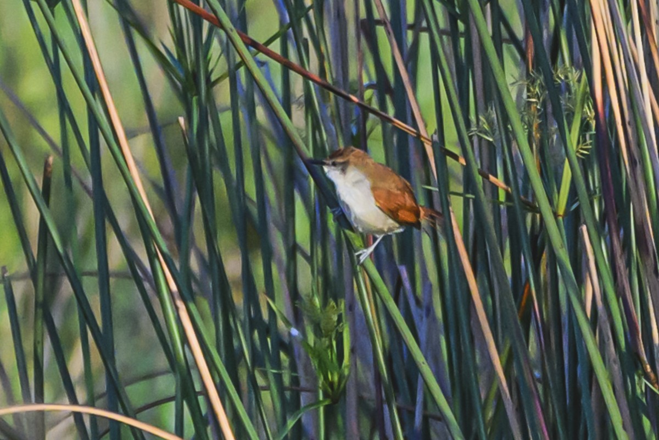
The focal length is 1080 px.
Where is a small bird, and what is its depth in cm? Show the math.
Pixel: (373, 197)
Opposite edges: (327, 157), (435, 227)
Apparent size = √((435 - 327)² + (227 - 157)²) = 129 px
Physical size ≈ 10.5 cm
Distance = focal length × physical size / apparent size = 1080 × 10.5 / 129 = 87.9 cm
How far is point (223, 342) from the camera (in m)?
0.83
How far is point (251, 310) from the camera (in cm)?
85.2
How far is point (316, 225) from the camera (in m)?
0.90
